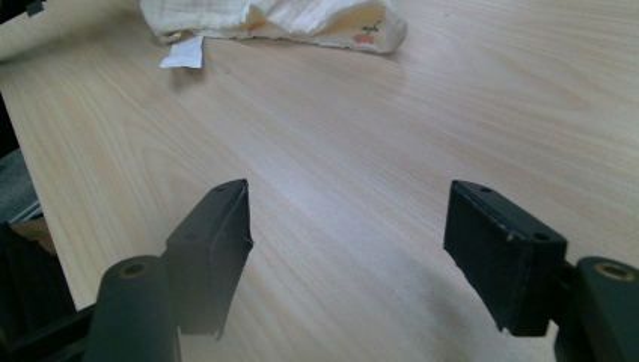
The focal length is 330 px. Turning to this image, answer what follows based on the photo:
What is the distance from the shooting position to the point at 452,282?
0.413 feet

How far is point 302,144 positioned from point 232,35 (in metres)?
0.15

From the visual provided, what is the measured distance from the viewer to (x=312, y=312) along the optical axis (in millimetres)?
131

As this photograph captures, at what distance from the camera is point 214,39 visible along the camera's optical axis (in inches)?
10.90

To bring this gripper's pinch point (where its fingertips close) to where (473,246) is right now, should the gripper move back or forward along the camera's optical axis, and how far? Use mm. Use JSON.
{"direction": "back", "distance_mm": 28}

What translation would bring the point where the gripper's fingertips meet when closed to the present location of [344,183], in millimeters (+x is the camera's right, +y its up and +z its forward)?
(4, 7, 51)

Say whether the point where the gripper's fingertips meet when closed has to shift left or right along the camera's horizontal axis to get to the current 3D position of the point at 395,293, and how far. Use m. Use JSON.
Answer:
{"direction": "right", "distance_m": 0.021}

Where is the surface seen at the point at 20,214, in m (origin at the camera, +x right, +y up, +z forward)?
(-1.110, -0.124, 1.210)

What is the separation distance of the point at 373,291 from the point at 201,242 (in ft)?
0.28

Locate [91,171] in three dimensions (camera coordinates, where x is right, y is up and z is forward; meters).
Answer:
(-0.149, 0.007, 0.213)

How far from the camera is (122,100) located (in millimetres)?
255

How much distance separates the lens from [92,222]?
0.612ft

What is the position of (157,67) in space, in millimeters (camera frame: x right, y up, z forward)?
(-135, 96, 273)

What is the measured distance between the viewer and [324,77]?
21.5 cm

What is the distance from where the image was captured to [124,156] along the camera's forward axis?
21.5 centimetres

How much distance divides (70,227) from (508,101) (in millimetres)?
254

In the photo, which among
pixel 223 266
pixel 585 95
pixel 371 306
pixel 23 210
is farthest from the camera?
pixel 23 210

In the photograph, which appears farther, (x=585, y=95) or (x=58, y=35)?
(x=58, y=35)

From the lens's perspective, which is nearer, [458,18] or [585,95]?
[585,95]

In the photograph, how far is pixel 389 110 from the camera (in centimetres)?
18.5

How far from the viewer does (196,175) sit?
0.19 m

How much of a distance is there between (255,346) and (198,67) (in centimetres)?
20.4

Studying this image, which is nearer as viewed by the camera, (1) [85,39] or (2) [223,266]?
(2) [223,266]

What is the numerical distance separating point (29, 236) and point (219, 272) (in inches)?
13.13

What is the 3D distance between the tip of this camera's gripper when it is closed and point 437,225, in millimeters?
52

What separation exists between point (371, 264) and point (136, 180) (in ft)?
0.50

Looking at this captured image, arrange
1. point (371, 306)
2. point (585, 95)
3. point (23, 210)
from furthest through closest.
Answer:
point (23, 210) > point (585, 95) > point (371, 306)
